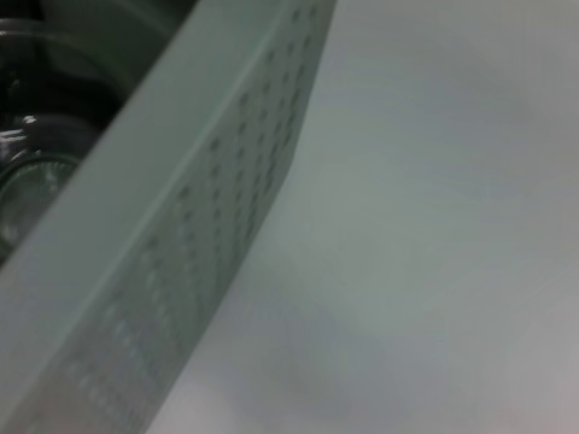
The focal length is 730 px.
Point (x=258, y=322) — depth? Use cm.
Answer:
23.3 centimeters or so.
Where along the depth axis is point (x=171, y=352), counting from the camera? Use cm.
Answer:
It's 17.8 centimeters away.
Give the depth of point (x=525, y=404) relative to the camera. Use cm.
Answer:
23.1 centimeters or so.
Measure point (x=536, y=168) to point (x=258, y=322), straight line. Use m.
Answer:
Approximately 0.112 meters.
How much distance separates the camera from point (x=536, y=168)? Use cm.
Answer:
Depth: 26.2 centimeters.
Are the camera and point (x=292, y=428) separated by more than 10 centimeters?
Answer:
yep
